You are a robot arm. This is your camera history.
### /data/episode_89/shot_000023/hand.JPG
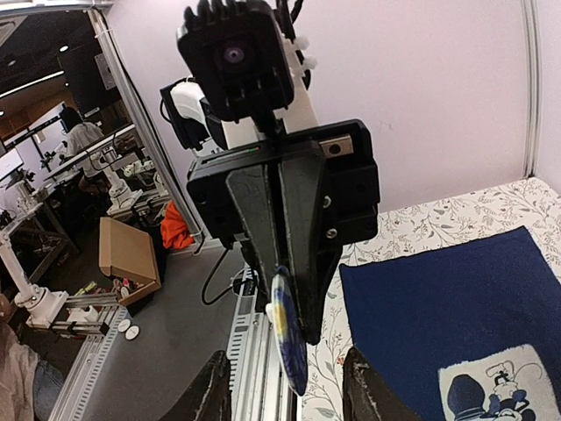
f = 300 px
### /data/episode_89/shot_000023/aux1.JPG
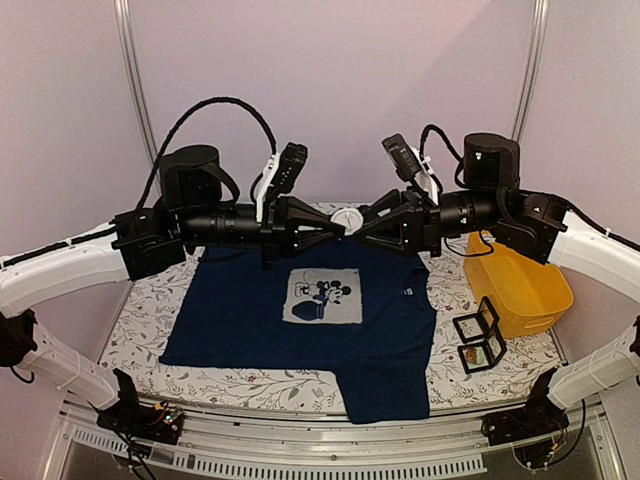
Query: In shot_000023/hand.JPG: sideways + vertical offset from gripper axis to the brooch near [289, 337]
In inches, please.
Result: right 0.0 and up 0.7
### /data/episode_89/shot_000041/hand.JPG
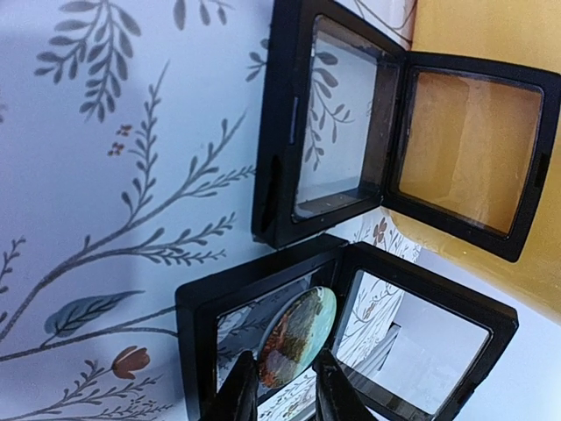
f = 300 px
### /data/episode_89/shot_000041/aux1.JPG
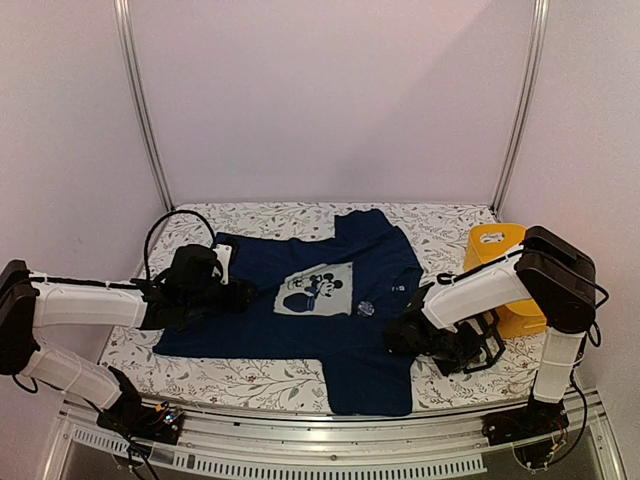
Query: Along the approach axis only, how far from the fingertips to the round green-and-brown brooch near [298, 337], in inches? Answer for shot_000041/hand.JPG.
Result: 0.3
